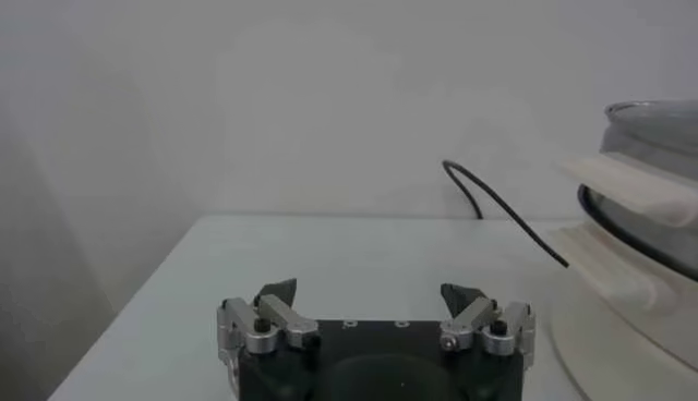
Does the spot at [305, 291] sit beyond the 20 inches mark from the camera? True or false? false
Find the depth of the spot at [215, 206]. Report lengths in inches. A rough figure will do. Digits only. 23
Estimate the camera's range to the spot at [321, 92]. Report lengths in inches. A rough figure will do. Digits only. 20
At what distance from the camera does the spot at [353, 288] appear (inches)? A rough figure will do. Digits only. 17
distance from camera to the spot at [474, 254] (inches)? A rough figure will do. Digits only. 20
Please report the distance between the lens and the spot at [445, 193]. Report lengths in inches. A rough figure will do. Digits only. 23
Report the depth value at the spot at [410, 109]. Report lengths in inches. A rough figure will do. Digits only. 21
